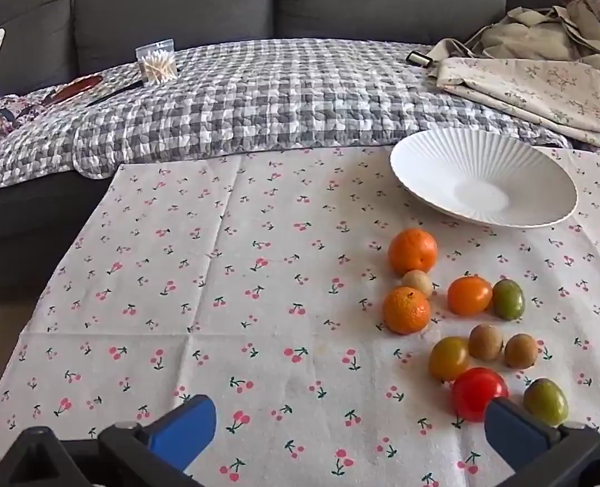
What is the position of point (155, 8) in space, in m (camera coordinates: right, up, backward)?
(-0.398, 0.635, -0.927)

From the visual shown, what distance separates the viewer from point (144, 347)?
32.2cm

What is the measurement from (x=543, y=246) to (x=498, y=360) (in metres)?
0.17

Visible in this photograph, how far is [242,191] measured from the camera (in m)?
0.49

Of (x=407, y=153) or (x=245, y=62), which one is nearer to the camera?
(x=407, y=153)

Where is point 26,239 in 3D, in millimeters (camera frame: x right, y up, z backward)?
(-506, 26, -644)

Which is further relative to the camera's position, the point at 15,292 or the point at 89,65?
the point at 89,65

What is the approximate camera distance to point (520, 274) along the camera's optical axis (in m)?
0.35

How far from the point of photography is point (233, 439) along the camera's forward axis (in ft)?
0.83

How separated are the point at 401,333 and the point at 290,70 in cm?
52.1

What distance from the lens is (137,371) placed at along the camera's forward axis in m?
0.30

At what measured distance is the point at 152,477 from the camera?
0.07 m

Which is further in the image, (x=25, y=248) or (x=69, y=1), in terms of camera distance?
(x=69, y=1)

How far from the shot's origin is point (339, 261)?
383mm

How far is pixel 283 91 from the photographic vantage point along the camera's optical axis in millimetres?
579

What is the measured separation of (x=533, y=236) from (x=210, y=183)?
38.7cm

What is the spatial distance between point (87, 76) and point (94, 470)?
3.816 ft

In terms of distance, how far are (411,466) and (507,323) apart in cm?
15.1

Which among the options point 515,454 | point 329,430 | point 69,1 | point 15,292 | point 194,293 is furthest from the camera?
point 69,1

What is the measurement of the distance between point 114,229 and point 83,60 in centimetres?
84.5

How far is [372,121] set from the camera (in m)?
0.55

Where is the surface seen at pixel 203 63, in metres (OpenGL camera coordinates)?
(-0.209, 0.383, -0.803)

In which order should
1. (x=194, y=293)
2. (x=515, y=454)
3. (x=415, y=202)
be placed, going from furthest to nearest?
(x=415, y=202) → (x=194, y=293) → (x=515, y=454)
